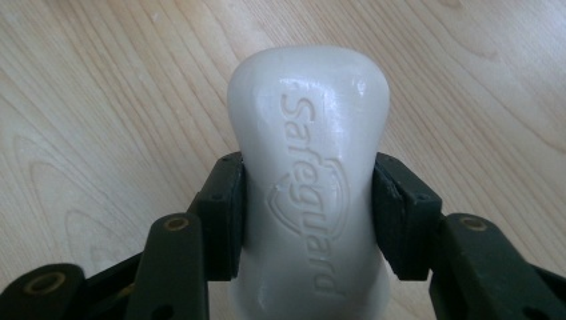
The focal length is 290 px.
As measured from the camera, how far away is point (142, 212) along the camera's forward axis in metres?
0.141

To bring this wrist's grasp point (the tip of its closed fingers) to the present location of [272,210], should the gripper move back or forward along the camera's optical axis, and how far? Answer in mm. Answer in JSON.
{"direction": "back", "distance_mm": 36}

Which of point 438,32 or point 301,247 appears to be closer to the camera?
point 301,247

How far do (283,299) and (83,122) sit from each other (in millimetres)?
132

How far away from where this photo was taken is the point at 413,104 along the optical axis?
150mm

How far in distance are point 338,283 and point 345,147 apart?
3.6cm

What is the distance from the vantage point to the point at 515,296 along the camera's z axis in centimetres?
4.8

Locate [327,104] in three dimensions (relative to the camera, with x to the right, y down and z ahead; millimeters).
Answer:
(12, -14, 75)

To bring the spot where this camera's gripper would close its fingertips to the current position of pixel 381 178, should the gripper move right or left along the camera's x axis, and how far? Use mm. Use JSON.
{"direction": "right", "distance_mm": 19}

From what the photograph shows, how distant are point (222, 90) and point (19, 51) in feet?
0.338

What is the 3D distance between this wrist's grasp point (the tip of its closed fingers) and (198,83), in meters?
0.077

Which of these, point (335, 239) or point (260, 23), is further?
point (260, 23)

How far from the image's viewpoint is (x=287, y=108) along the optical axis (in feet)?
0.248

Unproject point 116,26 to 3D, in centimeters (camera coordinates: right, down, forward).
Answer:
(-8.5, -6.8, 14.7)

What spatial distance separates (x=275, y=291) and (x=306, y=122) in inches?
1.79

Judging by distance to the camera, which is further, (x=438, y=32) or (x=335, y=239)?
(x=438, y=32)

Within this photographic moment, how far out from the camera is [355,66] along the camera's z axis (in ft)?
0.258

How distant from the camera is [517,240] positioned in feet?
0.481

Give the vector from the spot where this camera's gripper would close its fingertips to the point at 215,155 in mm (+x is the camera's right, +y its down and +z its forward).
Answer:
(-42, -9, 32)

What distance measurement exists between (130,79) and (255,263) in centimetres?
11.8

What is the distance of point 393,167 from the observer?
0.282 ft

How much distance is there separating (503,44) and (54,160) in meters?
0.239

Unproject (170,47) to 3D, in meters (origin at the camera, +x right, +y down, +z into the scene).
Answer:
(-0.057, -0.057, 0.147)

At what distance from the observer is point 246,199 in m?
0.086

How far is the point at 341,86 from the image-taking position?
7.6 cm
